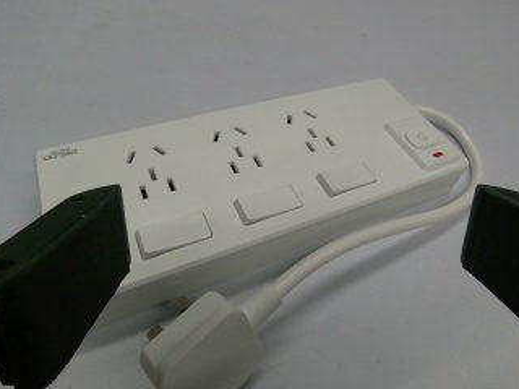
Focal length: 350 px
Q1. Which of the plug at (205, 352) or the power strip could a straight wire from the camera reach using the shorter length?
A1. the plug

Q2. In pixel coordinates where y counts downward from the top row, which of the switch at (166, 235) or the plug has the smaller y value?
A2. the switch

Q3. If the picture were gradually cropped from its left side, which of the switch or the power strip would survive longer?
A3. the power strip

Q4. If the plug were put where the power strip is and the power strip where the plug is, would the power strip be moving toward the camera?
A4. yes

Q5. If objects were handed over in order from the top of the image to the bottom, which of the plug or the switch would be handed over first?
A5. the switch

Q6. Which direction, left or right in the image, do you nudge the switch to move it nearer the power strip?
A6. right

